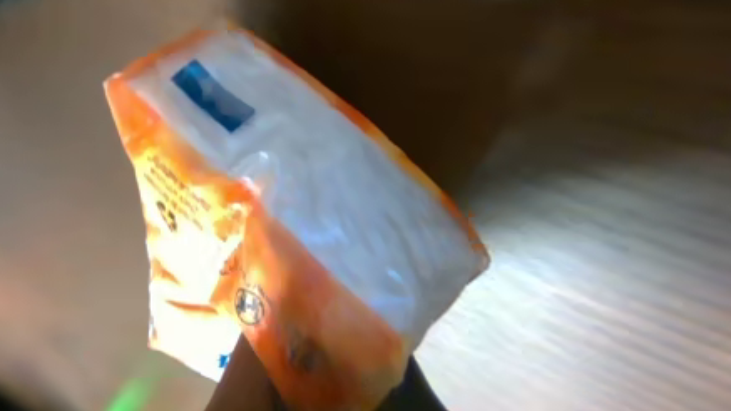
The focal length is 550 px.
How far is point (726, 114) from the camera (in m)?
0.068
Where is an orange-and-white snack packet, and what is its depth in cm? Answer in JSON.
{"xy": [276, 228], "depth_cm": 6.6}
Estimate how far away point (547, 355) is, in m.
0.107
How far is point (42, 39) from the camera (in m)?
0.132
